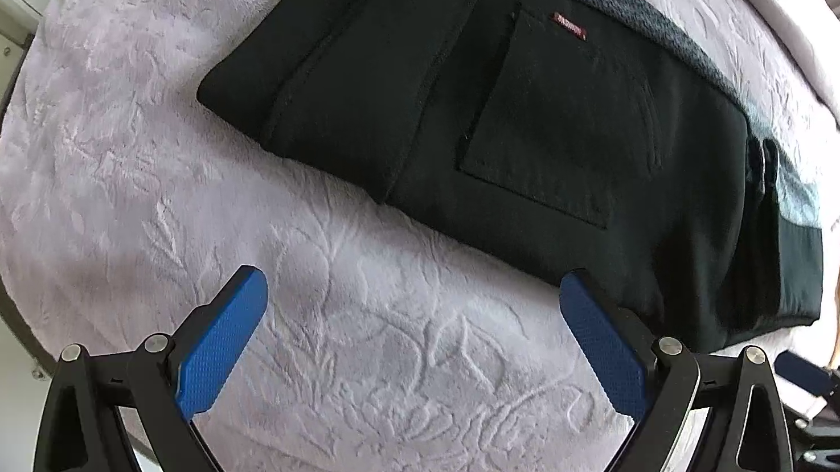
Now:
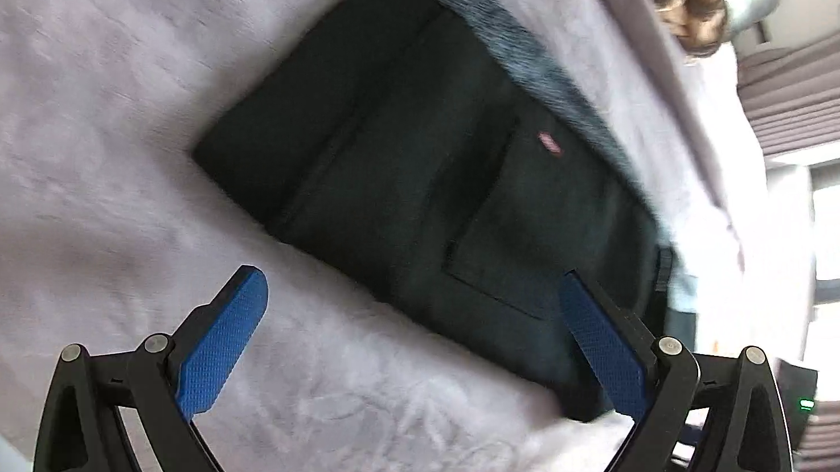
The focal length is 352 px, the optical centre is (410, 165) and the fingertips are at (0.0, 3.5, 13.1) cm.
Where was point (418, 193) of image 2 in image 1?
[409, 92]
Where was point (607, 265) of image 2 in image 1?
[684, 157]
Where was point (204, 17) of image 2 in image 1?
[207, 4]
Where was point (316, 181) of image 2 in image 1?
[293, 92]
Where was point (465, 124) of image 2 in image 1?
[453, 18]
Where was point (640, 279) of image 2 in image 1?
[736, 178]
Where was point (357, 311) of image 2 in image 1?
[372, 224]
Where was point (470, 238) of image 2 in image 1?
[483, 131]
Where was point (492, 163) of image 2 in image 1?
[496, 52]
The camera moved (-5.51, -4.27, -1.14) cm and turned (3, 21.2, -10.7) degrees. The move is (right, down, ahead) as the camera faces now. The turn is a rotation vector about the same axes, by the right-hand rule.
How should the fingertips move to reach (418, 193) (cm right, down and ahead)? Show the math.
In image 1: (409, 92)
Lens distortion: small
With the camera's turn undone = (409, 92) rotated by (-3, -21.2, 10.7) degrees = (287, 95)
Parallax in x = 287 - 418 = -131 px
Pixels from centre = 287 - 410 = -123 px
Depth = (focal length × move right - pixels from centre × move ahead) / parallax = (352 × (-5.51) - (-123) × (-1.14)) / (-131) = (-1939.52 - 140.22) / (-131) = -2079.74 / (-131) = 15.9 cm
Right of the camera = (x - centre x) × depth / focal length = (418 - 410) × 15.9 / 352 = 0.4 cm
Down from the camera = (y - centre y) × depth / focal length = (193 - 165) × 15.9 / 352 = 1.3 cm
From the fingertips = (right, down, depth) - fingertips = (0.4, 1.3, 15.9) - (0.0, 3.5, 13.1) = (0.4, -2.2, 2.8) cm
Between the fingers? no
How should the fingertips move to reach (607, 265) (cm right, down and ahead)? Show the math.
In image 1: (684, 157)
Lens distortion: too large to triangulate
Depth ≈ 24.1 cm
Right of the camera ≈ 15.8 cm
Down from the camera ≈ 8.0 cm
From the fingertips = (right, down, depth) - fingertips = (15.8, 8.0, 24.1) - (0.0, 3.5, 13.1) = (15.8, 4.5, 11.0) cm
Between the fingers? no
